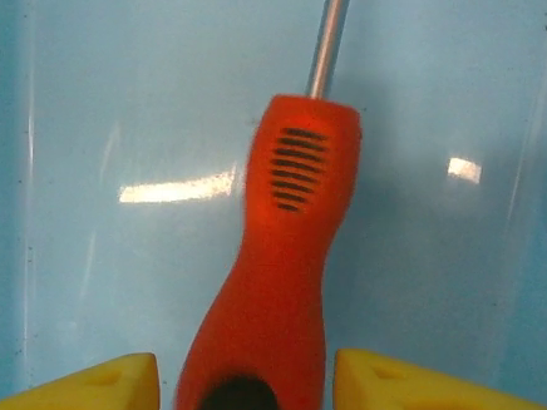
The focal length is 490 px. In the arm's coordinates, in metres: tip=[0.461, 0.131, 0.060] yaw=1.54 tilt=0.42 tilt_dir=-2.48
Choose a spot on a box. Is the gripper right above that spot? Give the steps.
Box: at (85, 75)
Going straight down, the gripper lands at: (247, 374)
Offset right in the picture ≈ -0.057 m
Offset up in the picture ≈ 0.062 m
Picture right, in the arm's axes = (cos(yaw), sin(yaw)) = (cos(1.54), sin(1.54)) = (0.031, 1.000)
Picture up, in the arm's axes = (-sin(yaw), cos(yaw)) = (-1.000, 0.031)
Move = offset right × picture right + offset up × picture up = -0.057 × (0.031, 1.000) + 0.062 × (-1.000, 0.031) = (-0.064, -0.055) m
Goal = tip + move = (0.461, 0.131) + (-0.064, -0.055) = (0.397, 0.076) m
Distance to move = √((-0.064)² + (-0.055)²) = 0.084 m
Lined up (within 0.02 m)? 0.084 ≥ 0.02, so no
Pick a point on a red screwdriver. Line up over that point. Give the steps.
Red screwdriver: at (275, 263)
Going straight down, the gripper lands at: (247, 374)
Offset right in the picture ≈ 0.005 m
Offset up in the picture ≈ 0.022 m
Picture right, in the arm's axes = (cos(yaw), sin(yaw)) = (cos(1.54), sin(1.54)) = (0.031, 1.000)
Picture up, in the arm's axes = (-sin(yaw), cos(yaw)) = (-1.000, 0.031)
Move = offset right × picture right + offset up × picture up = 0.005 × (0.031, 1.000) + 0.022 × (-1.000, 0.031) = (-0.022, 0.006) m
Goal = tip + move = (0.461, 0.131) + (-0.022, 0.006) = (0.439, 0.137) m
Distance to move = √((-0.022)² + 0.006²) = 0.023 m
Lined up before the move (within 0.02 m)? 0.023 ≥ 0.02, so no
